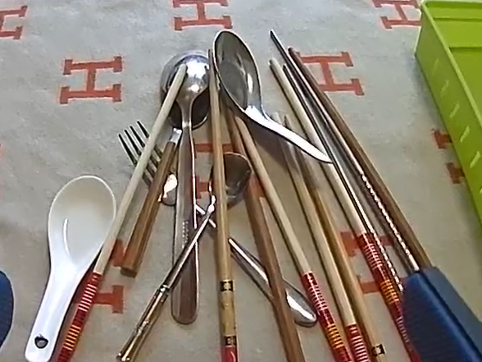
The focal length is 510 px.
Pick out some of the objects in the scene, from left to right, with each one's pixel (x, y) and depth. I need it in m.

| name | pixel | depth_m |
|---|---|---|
| metal fork | [134, 139] | 0.325 |
| wooden chopstick | [134, 251] | 0.280 |
| metal spoon | [190, 112] | 0.332 |
| metal spoon | [238, 71] | 0.351 |
| wooden chopstick | [407, 244] | 0.281 |

